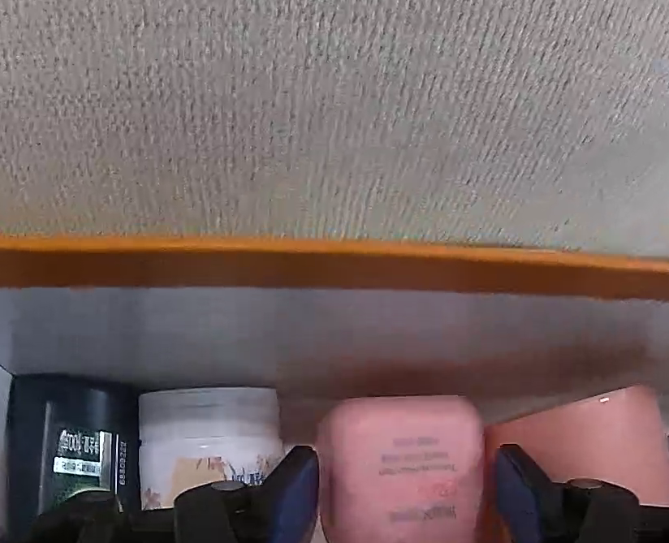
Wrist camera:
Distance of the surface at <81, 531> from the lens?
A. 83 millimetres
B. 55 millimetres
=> A. 83 millimetres
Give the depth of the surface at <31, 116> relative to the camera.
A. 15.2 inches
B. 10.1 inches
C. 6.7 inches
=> C. 6.7 inches
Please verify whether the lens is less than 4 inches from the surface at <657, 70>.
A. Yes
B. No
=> B. No
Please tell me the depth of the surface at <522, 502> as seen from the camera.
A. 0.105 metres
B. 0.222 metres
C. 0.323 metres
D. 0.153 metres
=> A. 0.105 metres
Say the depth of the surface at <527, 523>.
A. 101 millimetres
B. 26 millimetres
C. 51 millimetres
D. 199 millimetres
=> A. 101 millimetres
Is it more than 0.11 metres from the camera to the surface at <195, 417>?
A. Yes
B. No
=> A. Yes
